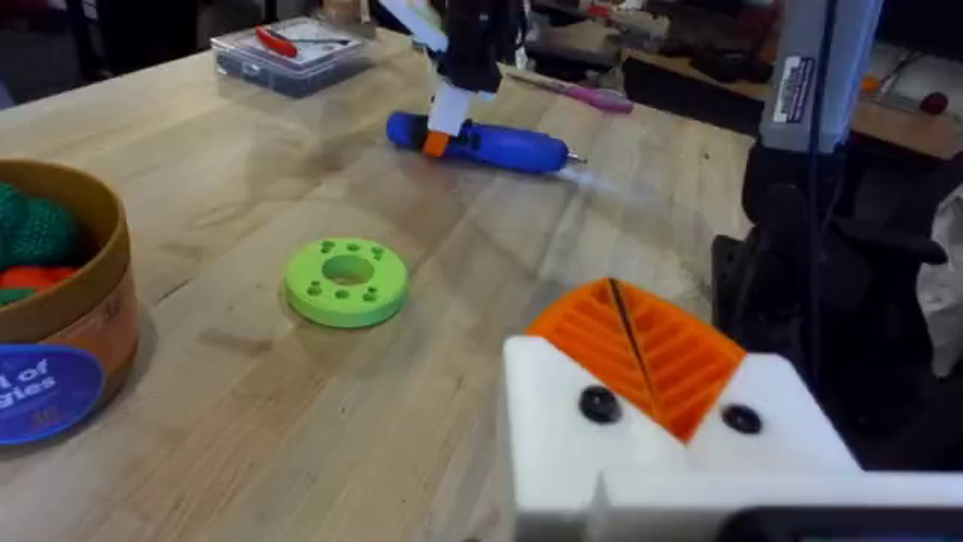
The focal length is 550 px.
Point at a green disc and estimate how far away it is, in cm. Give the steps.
Location: (346, 276)
Edges: (285, 283), (407, 283)
Size in the image = 407 − 285 = 122 px
Physical size ≈ 8.5 cm
Depth = focal length × physical size ÷ size in the image = 550 × 8.5 ÷ 122 = 38.3 cm
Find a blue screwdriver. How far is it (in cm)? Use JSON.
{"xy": [516, 149], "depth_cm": 61.4}
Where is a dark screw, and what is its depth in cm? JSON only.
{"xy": [607, 414], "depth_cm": 10.7}
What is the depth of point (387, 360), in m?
0.369
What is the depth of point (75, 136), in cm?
52.2
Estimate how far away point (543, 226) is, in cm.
54.5
